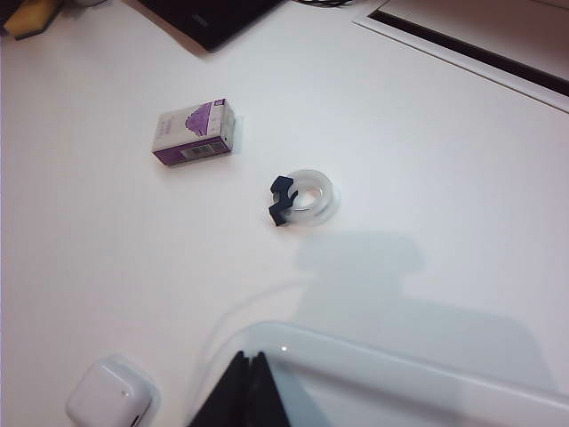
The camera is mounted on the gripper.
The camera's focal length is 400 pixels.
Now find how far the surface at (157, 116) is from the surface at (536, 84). around 15.2 in
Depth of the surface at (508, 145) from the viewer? around 12.0 in
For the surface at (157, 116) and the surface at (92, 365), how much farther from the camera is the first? around 7.5 in
